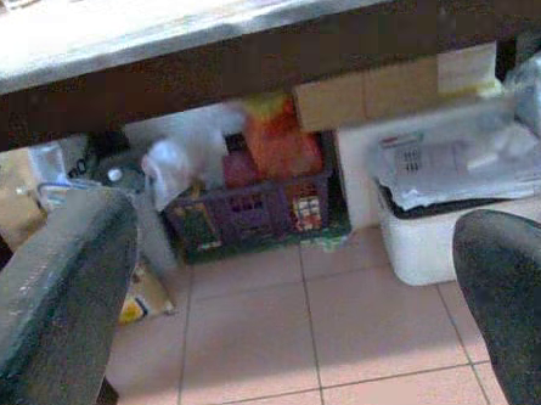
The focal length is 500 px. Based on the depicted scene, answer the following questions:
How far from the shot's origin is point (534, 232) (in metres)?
0.083

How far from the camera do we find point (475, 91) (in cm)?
108.4

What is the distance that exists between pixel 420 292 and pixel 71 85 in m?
0.814

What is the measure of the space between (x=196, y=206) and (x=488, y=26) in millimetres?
818

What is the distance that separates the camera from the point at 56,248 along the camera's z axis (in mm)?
73

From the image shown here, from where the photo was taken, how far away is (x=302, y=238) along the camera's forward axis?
124.9 centimetres

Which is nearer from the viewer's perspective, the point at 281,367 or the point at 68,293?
the point at 68,293

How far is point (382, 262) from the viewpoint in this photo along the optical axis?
1140 mm

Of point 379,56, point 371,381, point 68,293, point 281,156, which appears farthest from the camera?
point 281,156

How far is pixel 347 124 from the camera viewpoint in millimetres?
1087

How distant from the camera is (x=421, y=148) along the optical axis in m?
0.996

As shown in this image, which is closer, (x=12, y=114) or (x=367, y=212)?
(x=12, y=114)

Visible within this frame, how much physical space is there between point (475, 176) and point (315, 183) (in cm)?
37.8

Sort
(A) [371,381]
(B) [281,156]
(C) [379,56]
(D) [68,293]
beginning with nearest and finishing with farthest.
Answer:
1. (D) [68,293]
2. (C) [379,56]
3. (A) [371,381]
4. (B) [281,156]

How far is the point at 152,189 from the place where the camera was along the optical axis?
1143 millimetres

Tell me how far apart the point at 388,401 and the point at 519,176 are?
1.534 feet

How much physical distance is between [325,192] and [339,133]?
174 millimetres

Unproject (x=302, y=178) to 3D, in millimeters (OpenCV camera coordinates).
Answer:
(74, -57, 1159)

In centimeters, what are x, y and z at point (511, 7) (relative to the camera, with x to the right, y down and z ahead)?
(24.2, -19.6, 49.2)

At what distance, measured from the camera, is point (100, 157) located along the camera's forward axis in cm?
127.9

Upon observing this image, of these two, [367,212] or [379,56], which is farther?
[367,212]

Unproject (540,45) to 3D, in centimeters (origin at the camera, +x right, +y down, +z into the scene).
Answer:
(63.0, -36.6, 114.3)

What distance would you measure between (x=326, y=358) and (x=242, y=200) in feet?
1.352
